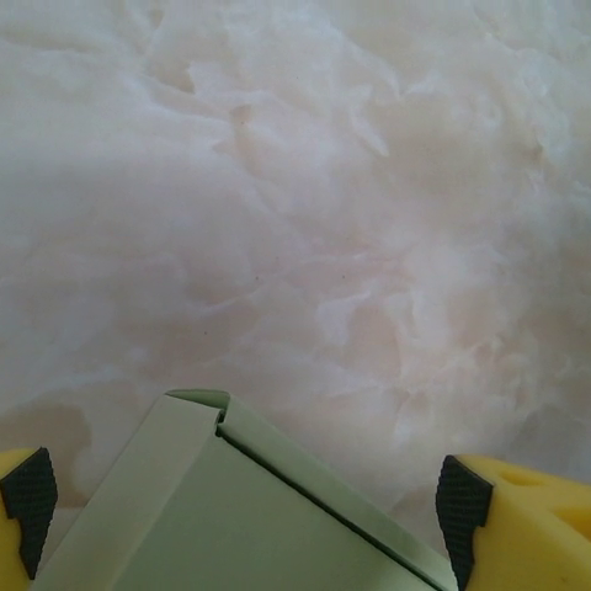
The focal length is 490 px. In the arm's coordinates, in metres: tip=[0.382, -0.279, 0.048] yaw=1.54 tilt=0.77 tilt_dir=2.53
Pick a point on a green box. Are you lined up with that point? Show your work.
Green box: at (211, 501)
Going straight down, the gripper lands at: (247, 476)
Error right in the picture ≈ -0.009 m
Error up in the picture ≈ -0.003 m
Picture right, in the arm's axes = (cos(yaw), sin(yaw)) = (cos(1.54), sin(1.54)) = (0.031, 1.000)
Picture up, in the arm's axes = (-sin(yaw), cos(yaw)) = (-1.000, 0.031)
Move = error right · picture right + error up · picture up = -0.009 · (0.031, 1.000) + (-0.003) · (-1.000, 0.031) = (0.003, -0.009) m
Goal = tip + move = (0.382, -0.279) + (0.003, -0.009) = (0.385, -0.288) m
Distance to move = √(0.003² + (-0.009)²) = 0.009 m
Lined up (within 0.02 m)? 0.009 < 0.02, so yes
